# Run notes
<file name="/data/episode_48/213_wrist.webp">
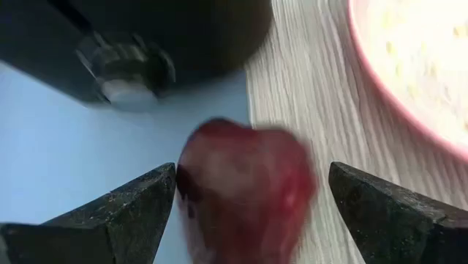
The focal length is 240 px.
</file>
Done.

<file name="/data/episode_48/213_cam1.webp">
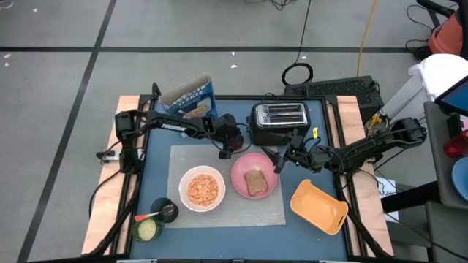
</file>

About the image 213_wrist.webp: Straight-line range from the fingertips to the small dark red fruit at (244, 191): 2 cm.
